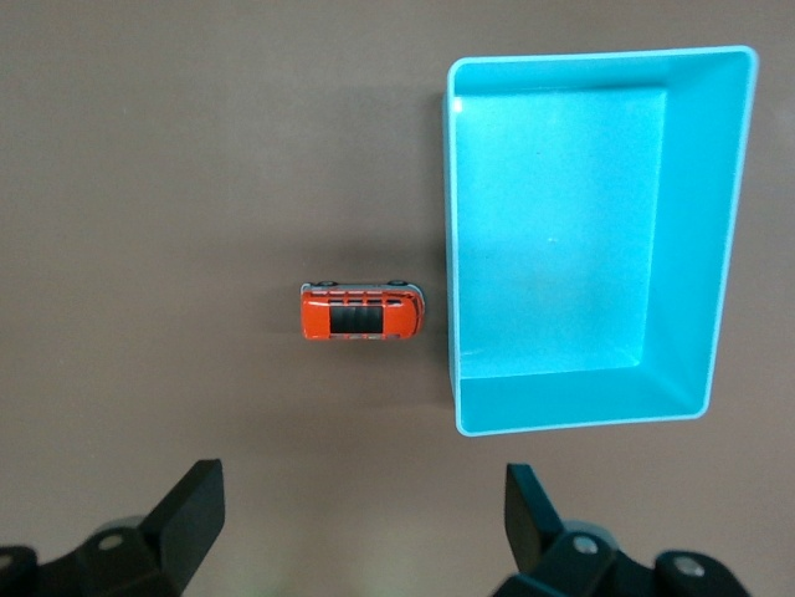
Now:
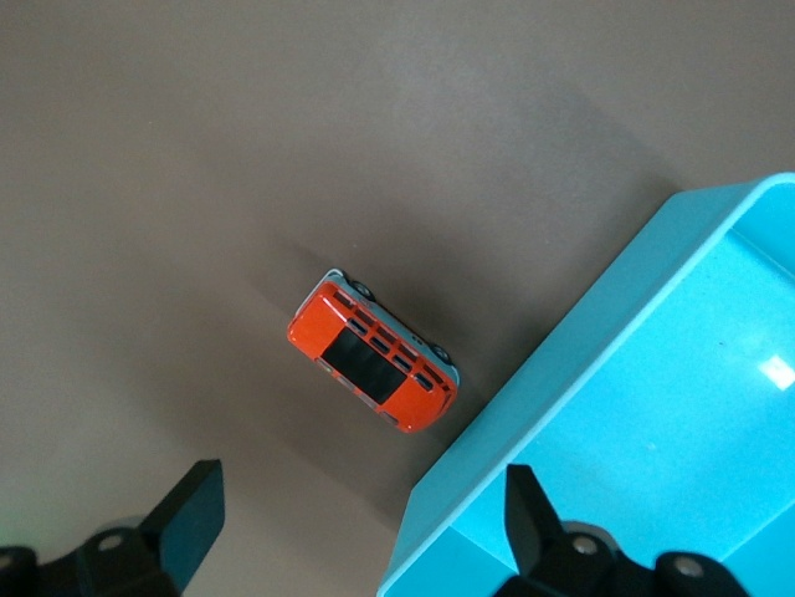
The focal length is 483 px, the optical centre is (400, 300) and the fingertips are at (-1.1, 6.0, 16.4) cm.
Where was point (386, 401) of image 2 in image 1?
[383, 327]
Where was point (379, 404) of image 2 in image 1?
[382, 333]
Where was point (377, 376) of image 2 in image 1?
[366, 318]
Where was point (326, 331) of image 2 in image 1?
[322, 317]
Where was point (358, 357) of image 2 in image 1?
[349, 316]
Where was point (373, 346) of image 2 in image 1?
[352, 304]
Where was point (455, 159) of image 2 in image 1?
[317, 175]
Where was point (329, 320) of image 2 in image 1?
[319, 310]
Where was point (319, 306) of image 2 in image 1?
[309, 308]
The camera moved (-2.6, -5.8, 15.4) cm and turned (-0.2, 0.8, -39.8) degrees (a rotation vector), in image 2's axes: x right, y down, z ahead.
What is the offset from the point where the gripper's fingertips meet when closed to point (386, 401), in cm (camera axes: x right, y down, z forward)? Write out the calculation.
Match in image 1: (383, 327)
Lens distortion: small
With the camera's turn undone = (383, 327) rotated by (0.2, -0.8, 39.8) degrees = (364, 306)
Shift in y = 306 − 401 = -95 px
Pixels from centre = 306 − 300 = 6 px
Depth = (focal length × move down − pixels from centre × move ahead) / shift = (483 × (-5.8) − 6 × 15.4) / (-95) = (-2801.4 − 92.4) / (-95) = -2893.8 / (-95) = 30.5 cm
Right of the camera = (x − centre x) × depth / focal length = (386 − 400) × 30.5 / 483 = -0.9 cm
Down from the camera = (y − centre y) × depth / focal length = (401 − 300) × 30.5 / 483 = 6.4 cm
Offset = (right, down, depth) − fingertips = (-0.9, 6.4, 30.5) − (-1.1, 6.0, 16.4) = (0.2, 0.4, 14.1) cm
Between the fingers? no
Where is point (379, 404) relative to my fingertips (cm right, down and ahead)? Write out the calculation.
Match in image 1: (382, 333)
Lens distortion: small
With the camera's turn undone = (382, 333) rotated by (0.2, -0.8, 39.8) degrees = (359, 310)
Shift in y = 310 − 404 = -94 px
Pixels from centre = 310 − 300 = 10 px
Depth = (focal length × move down − pixels from centre × move ahead) / shift = (483 × (-5.8) − 10 × 15.4) / (-94) = (-2801.4 − 154) / (-94) = -2955.4 / (-94) = 31.4 cm
Right of the camera = (x − centre x) × depth / focal length = (379 − 400) × 31.4 / 483 = -1.4 cm
Down from the camera = (y − centre y) × depth / focal length = (404 − 300) × 31.4 / 483 = 6.8 cm
Offset = (right, down, depth) − fingertips = (-1.4, 6.8, 31.4) − (-1.1, 6.0, 16.4) = (-0.3, 0.8, 15.0) cm
Between the fingers? no
